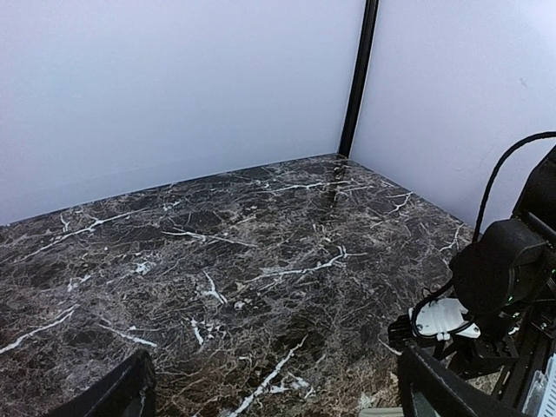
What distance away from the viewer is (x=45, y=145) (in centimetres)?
46.3

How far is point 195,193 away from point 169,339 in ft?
1.19

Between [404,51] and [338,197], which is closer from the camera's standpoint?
[338,197]

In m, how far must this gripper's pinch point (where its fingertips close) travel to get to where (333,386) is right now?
0.26

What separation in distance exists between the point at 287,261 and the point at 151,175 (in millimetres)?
388

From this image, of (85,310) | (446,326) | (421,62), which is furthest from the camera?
(421,62)

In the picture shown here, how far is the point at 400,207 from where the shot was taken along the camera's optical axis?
2.249 feet

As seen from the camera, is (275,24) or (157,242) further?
(275,24)

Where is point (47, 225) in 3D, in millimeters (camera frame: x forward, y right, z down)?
(459, -428, 30)

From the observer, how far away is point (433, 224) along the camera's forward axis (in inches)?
24.86

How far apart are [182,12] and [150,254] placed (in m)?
0.48

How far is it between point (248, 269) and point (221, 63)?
464mm

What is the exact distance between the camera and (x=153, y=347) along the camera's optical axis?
0.31 metres

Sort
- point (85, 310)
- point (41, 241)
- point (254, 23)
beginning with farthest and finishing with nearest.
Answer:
point (254, 23) > point (41, 241) > point (85, 310)

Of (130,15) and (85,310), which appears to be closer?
(85,310)

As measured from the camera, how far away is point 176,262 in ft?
1.44

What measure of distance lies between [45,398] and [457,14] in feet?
3.63

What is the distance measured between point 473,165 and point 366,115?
0.40 meters

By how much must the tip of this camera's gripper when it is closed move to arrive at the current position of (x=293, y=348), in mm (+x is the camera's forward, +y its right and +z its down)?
(240, 24, 113)

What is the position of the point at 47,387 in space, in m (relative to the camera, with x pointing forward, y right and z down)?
(0.224, -0.248, 0.198)

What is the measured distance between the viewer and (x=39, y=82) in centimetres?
40.3

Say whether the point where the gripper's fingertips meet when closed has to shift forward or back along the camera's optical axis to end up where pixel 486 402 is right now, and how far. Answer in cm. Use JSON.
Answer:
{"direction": "back", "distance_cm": 4.3}

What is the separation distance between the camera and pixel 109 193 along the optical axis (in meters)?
0.60

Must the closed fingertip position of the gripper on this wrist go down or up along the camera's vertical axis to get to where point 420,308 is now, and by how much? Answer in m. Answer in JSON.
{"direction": "down", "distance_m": 0.047}

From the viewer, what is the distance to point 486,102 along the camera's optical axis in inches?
23.45

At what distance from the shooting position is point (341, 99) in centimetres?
91.3

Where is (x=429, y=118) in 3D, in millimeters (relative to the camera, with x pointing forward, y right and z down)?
(748, 457, -263)
